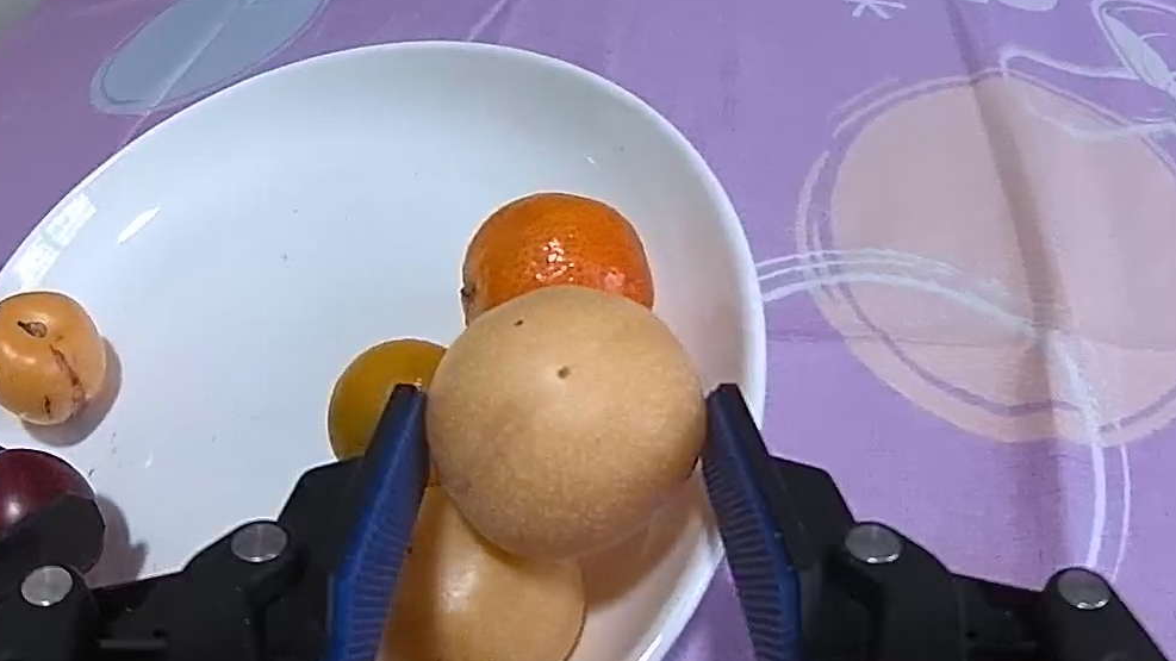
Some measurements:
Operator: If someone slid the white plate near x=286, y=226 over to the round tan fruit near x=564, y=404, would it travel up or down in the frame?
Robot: down
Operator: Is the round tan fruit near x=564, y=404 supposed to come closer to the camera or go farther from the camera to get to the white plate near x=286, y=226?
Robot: farther
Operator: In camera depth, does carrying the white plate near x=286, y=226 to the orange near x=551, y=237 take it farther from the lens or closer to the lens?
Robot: closer
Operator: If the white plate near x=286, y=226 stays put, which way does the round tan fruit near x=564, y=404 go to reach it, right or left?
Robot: left
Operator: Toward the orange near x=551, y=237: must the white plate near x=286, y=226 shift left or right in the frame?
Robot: right
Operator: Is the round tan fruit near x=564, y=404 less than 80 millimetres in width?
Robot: Yes
